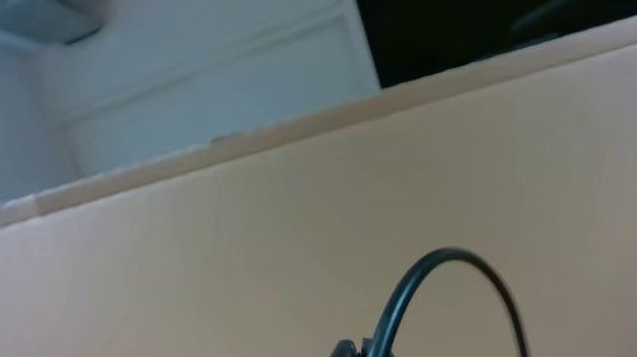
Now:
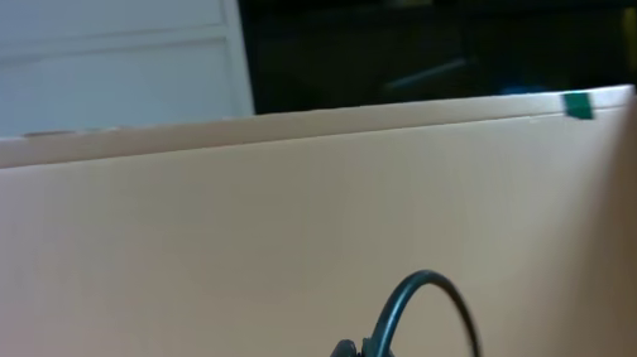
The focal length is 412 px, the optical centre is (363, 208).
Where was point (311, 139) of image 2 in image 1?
[442, 102]
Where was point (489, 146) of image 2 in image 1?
out of view
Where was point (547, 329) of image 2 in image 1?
out of view
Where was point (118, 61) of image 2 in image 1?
[257, 63]
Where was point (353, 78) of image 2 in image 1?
[474, 28]
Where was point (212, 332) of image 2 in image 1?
[375, 290]
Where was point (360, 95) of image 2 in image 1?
[484, 43]
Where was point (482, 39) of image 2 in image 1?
out of view
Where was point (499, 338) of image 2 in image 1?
out of view
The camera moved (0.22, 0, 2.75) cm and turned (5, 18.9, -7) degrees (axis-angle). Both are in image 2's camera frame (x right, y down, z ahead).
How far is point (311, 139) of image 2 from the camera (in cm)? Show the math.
Match in image 1: (442, 102)
Lens distortion: small
With the camera's turn undone = (442, 102) rotated by (-5, -18.9, 7) degrees = (315, 143)
Shift in x = 315 − 311 = 4 px, too small to triangulate
Estimated depth ≈ 52.1 cm
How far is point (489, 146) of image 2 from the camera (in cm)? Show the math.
Match in image 1: out of view, so can't triangulate
Estimated depth ≈ 56.7 cm
